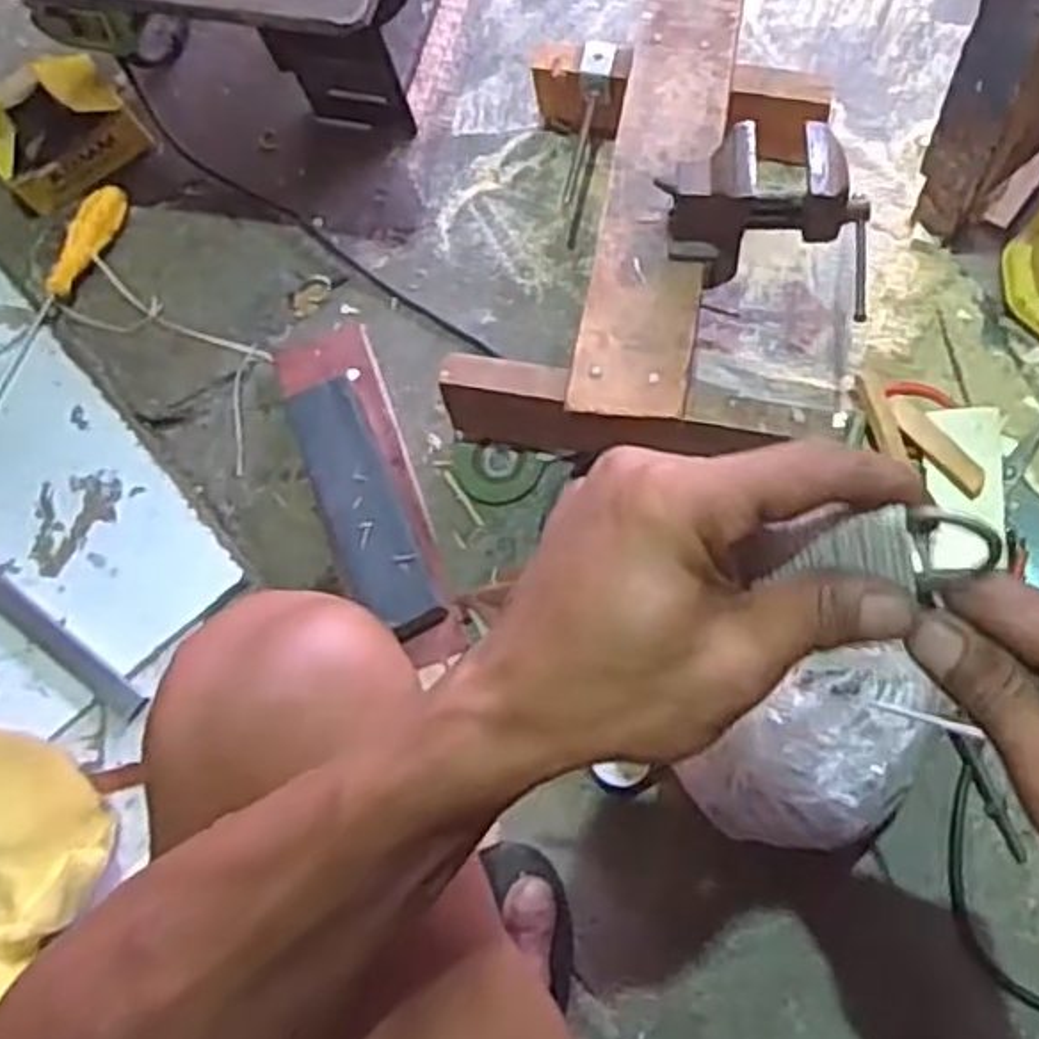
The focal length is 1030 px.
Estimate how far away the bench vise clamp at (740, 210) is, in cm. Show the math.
Edge pixels: (667, 217), (871, 217)
Actual size ≈ 14.3 cm
Size in the image = 871 − 667 = 204 px
Distance = focal length × actual size / size in the image = 1030 × 14.3 / 204 = 72.2 cm
